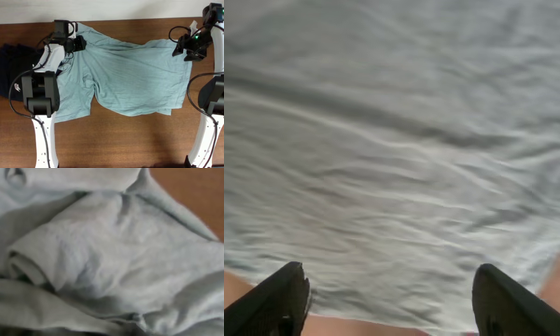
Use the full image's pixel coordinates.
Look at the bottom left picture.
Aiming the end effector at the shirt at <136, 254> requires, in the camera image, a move up.
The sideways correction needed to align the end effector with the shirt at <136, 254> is 3.2 centimeters right.
